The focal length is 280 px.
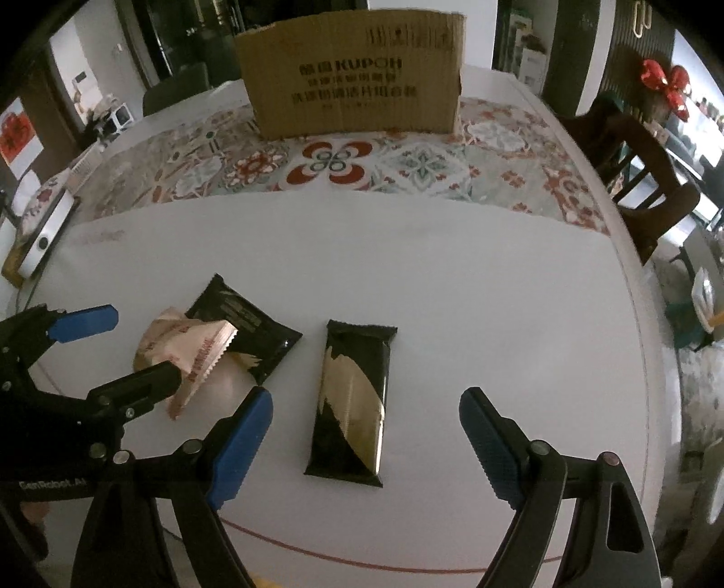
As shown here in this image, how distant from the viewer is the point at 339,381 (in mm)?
140

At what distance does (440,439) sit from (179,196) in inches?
13.82

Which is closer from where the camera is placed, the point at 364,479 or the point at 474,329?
the point at 364,479

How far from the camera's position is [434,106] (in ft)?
0.749

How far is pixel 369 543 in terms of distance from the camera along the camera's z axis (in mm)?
109

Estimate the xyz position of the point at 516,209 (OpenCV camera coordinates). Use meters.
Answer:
(0.128, -0.087, 0.201)

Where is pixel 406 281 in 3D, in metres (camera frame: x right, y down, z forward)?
(0.026, -0.019, 0.176)

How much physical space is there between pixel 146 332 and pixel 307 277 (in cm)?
11.8

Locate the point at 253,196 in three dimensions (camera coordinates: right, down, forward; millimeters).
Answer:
(-106, -108, 231)

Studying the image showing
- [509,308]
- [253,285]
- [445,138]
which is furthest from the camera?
[445,138]

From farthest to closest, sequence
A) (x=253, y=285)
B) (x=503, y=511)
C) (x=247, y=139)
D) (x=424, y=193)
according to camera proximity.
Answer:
(x=247, y=139)
(x=424, y=193)
(x=253, y=285)
(x=503, y=511)

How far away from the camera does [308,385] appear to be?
0.151 meters

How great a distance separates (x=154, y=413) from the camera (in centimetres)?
14.6

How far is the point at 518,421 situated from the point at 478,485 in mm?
42

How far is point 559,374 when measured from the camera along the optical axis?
14.0 cm

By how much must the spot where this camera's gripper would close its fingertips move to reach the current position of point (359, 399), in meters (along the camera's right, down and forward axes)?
(-0.004, 0.007, 0.006)

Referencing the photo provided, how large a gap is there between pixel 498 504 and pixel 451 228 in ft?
0.608

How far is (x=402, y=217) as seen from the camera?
20.2 centimetres

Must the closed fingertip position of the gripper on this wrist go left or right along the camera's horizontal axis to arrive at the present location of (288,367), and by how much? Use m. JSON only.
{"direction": "left", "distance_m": 0.047}

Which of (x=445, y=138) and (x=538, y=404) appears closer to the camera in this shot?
(x=538, y=404)

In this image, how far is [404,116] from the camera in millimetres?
246

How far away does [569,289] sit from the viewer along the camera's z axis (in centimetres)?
16.5

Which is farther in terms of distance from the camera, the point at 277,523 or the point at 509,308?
the point at 509,308

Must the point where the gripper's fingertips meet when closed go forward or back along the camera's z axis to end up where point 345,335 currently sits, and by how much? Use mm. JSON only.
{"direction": "forward", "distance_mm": 22}

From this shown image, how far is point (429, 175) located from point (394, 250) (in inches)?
3.77

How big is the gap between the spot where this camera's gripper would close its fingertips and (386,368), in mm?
18

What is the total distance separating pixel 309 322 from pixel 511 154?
27.4cm
